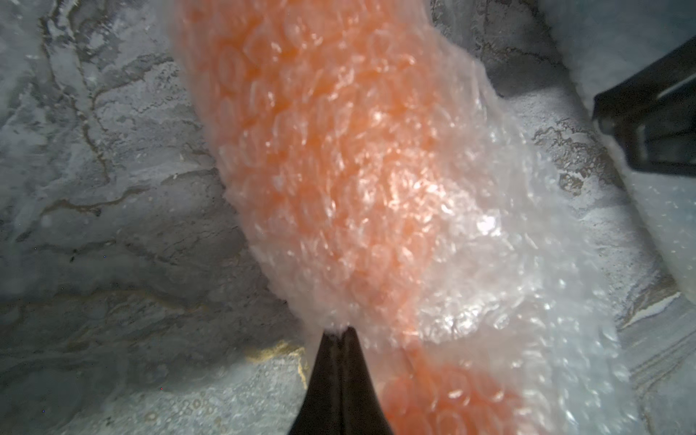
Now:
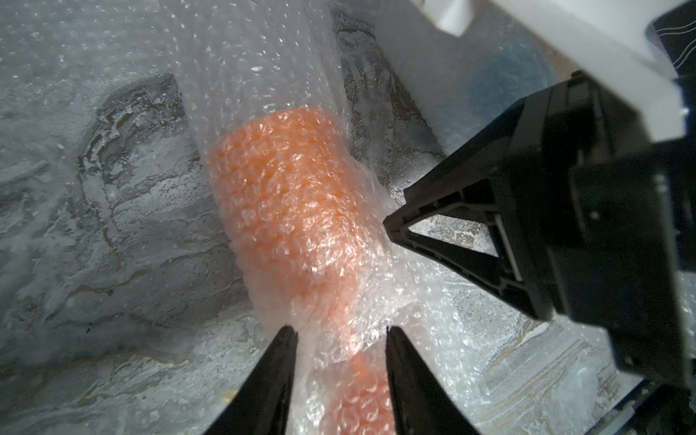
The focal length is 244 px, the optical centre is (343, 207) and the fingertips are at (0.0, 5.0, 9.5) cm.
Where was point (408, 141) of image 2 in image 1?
[505, 36]
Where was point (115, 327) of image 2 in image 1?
[107, 258]
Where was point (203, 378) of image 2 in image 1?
[222, 331]
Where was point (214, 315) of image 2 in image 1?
[234, 254]
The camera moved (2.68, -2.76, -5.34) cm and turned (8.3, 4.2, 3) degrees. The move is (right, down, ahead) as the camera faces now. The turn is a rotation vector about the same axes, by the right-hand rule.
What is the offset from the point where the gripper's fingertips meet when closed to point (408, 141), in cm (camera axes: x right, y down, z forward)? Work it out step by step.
Same point in image 1: (505, 36)
Lens distortion: small
Without the rotation = (505, 36) rotated by (-8.3, -4.2, -3) degrees = (461, 83)
Shift in y = 83 - 141 = -58 px
Pixels from centre = 83 - 207 = -124 px
Depth = (focal length * move down - pixels from centre * move ahead) / shift = (244 * (-2.76) - (-124) * (-5.34)) / (-58) = (-673.44 - 662.16) / (-58) = -1335.6 / (-58) = 23.0 cm
Right of the camera ~ 6.2 cm
Down from the camera ~ -5.8 cm
Offset = (right, down, depth) - fingertips = (6.2, -5.8, 23.0) - (0.0, 5.0, 9.5) = (6.2, -10.8, 13.5) cm
Is that point where the fingertips would close? no
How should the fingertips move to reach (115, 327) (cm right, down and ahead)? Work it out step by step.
Same point in image 1: (107, 258)
Lens distortion: small
Without the rotation = (107, 258) rotated by (-8.3, -4.2, -3) degrees = (61, 317)
Shift in x = 61 - 115 = -54 px
Pixels from centre = 61 - 343 = -282 px
Depth = (focal length * move right - pixels from centre * move ahead) / shift = (244 * 2.68 - (-282) * (-5.34)) / (-54) = (653.92 - 1505.88) / (-54) = -851.96 / (-54) = 15.8 cm
Right of the camera ~ -14.8 cm
Down from the camera ~ 7.4 cm
Offset = (right, down, depth) - fingertips = (-14.8, 7.4, 15.8) - (0.0, 5.0, 9.5) = (-14.8, 2.4, 6.3) cm
Is that point where the fingertips would close? no
